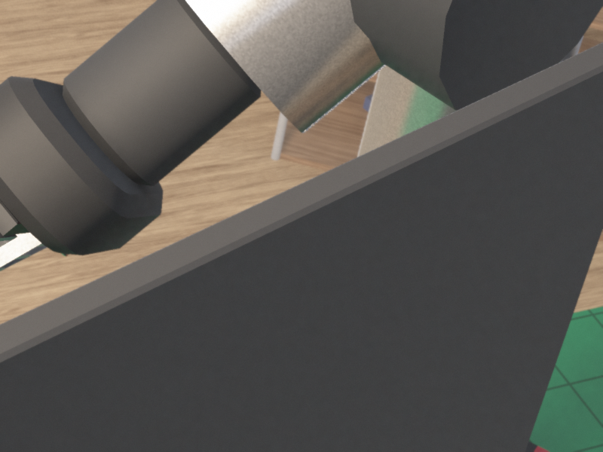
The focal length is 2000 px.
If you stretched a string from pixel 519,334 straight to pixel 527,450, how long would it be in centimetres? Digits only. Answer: 53.5
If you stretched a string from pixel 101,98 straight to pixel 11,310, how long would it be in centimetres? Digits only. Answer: 165.5
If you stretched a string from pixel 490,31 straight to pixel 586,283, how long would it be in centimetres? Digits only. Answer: 188.9
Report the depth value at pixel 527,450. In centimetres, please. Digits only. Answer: 104.6
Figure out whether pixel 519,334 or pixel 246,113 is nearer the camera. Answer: pixel 519,334
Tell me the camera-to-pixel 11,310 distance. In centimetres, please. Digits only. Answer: 219.3
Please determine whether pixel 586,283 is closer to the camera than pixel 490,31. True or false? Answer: False.
